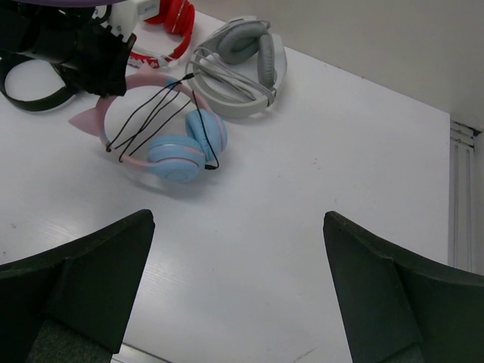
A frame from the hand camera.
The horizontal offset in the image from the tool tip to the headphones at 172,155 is eleven centimetres to the left.
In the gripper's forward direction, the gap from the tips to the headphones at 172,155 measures twenty-three centimetres.
